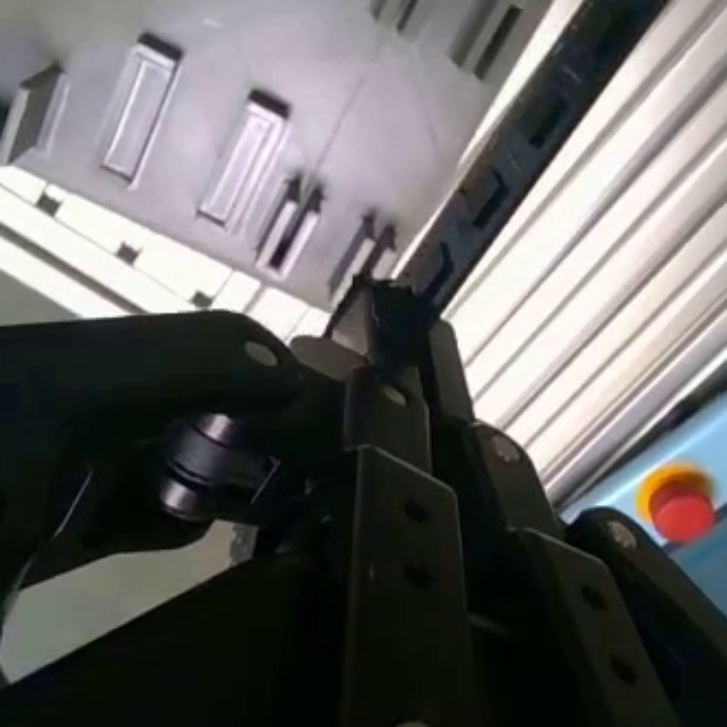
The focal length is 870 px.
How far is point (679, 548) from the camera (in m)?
0.44
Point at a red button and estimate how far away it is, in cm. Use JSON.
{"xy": [684, 513], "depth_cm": 40.5}
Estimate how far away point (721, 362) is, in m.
0.42
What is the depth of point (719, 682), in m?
0.10
